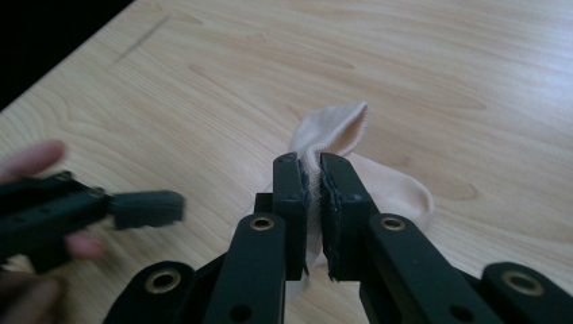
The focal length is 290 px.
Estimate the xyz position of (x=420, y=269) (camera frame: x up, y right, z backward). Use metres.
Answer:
(-0.021, 0.026, -0.056)

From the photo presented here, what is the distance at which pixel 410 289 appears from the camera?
0.052m

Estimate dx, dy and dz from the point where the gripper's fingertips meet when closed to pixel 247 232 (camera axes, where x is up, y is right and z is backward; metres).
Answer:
(-0.010, -0.017, 0.046)

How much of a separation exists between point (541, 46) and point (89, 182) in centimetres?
35.8

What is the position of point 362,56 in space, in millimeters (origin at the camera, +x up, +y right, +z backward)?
(87, 63, -241)

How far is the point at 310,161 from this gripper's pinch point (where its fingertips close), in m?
0.007

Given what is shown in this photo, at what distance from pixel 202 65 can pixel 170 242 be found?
0.167m

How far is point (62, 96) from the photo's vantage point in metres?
0.301

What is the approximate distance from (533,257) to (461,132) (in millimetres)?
80

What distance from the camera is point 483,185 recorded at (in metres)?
0.172

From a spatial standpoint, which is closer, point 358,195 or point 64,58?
point 358,195

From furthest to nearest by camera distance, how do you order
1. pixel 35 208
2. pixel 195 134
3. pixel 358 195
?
pixel 195 134 > pixel 35 208 > pixel 358 195

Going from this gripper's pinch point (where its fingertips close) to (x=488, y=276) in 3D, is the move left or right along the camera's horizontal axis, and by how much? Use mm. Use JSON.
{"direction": "right", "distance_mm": 31}

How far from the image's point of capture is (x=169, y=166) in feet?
0.748

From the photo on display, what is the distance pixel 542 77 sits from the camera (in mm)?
197

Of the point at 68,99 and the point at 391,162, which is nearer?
the point at 391,162

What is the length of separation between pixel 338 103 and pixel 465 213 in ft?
0.368

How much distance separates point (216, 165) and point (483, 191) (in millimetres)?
174

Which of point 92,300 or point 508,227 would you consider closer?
point 508,227

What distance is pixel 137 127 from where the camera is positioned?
0.842 feet

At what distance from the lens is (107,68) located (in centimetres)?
30.9

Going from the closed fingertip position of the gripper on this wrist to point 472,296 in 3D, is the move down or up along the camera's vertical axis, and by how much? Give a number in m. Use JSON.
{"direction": "down", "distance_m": 0.016}

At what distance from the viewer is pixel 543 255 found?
14.9cm

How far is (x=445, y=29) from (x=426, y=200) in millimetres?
154

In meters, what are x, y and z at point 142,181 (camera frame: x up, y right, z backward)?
(-0.015, -0.111, -0.226)

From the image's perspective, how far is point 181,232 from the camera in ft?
0.651

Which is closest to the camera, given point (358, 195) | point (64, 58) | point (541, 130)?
point (358, 195)
